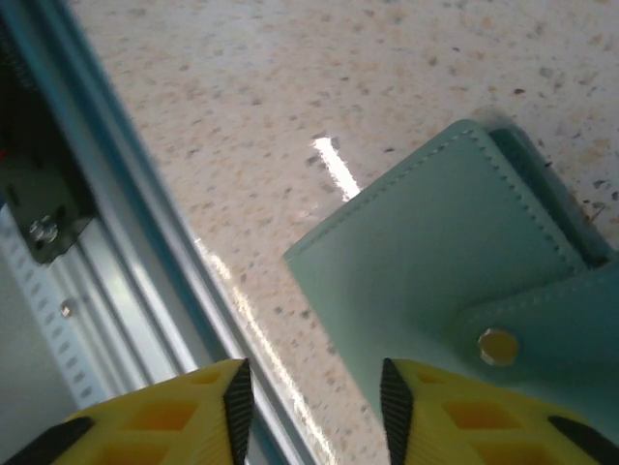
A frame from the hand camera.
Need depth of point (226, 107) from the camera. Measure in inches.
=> Approx. 5.7 inches
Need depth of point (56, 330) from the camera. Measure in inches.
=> Approx. 9.8 inches
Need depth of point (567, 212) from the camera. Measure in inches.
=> Approx. 3.8 inches
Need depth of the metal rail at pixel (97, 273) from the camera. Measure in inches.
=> Approx. 8.3 inches
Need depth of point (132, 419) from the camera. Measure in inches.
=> Approx. 2.6 inches
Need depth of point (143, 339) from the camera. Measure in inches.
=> Approx. 7.8 inches
